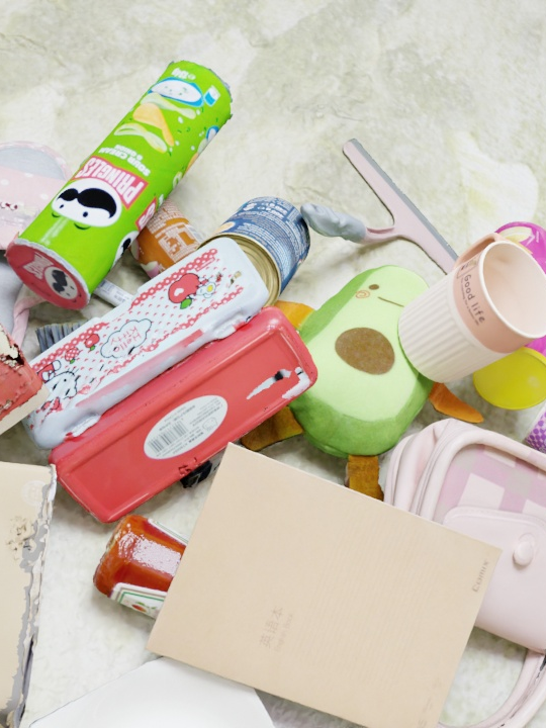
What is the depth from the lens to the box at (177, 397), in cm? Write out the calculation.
Edges: (49, 465), (279, 312)
Real size parallel to the image plane ≈ 20.5 cm
Size in pixels = √((279 − 49)² + (465 − 312)²) = 276 px
Focal length ≈ 930 px
Distance = focal length × real size / size in pixels = 930 × 20.5 / 276 = 69.1 cm
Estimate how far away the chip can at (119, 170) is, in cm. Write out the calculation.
Edges: (221, 79), (32, 291)
Real size parallel to the image plane ≈ 23.1 cm
Size in pixels = √((221 − 32)² + (291 − 79)²) = 284 px
Distance = focal length × real size / size in pixels = 930 × 23.1 / 284 = 75.6 cm
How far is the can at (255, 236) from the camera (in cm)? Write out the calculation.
Edges: (221, 224), (291, 280)
Real size parallel to the image plane ≈ 7.4 cm
Size in pixels = √((291 − 221)² + (280 − 224)²) = 90 px
Distance = focal length × real size / size in pixels = 930 × 7.4 / 90 = 76.5 cm
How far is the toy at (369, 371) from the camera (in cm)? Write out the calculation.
Edges: (242, 443), (424, 282)
Real size parallel to the image plane ≈ 20.8 cm
Size in pixels = √((424 − 242)² + (443 − 282)²) = 243 px
Distance = focal length × real size / size in pixels = 930 × 20.8 / 243 = 79.6 cm
